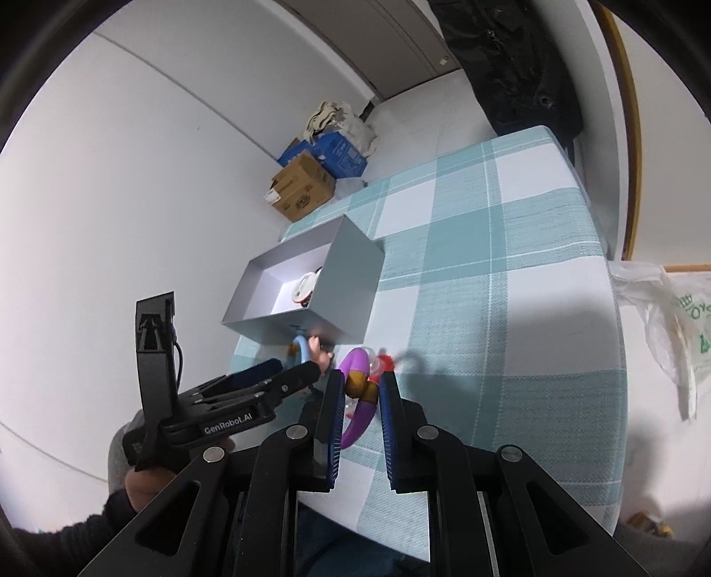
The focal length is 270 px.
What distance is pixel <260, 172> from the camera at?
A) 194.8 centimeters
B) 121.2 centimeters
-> B
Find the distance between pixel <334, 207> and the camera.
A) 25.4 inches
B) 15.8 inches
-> B
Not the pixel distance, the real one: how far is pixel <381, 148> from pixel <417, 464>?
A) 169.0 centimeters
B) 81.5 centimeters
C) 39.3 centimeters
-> A
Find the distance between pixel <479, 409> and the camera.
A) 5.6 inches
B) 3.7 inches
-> A
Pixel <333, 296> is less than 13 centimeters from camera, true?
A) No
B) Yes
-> A
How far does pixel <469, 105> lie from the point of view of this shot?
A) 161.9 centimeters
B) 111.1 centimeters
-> B
